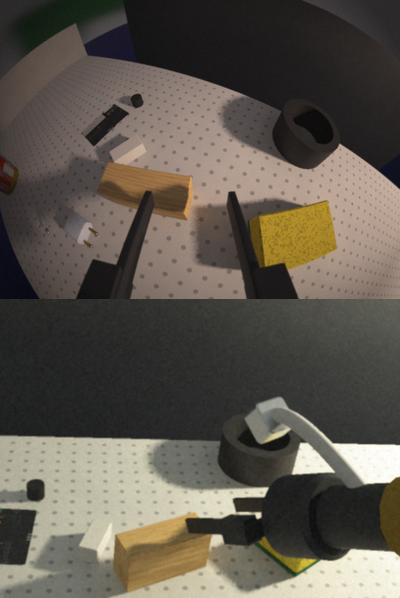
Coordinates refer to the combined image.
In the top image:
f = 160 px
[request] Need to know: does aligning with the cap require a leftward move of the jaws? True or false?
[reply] True.
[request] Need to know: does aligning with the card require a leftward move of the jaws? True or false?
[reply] True.
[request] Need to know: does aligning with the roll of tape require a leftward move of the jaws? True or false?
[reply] False.
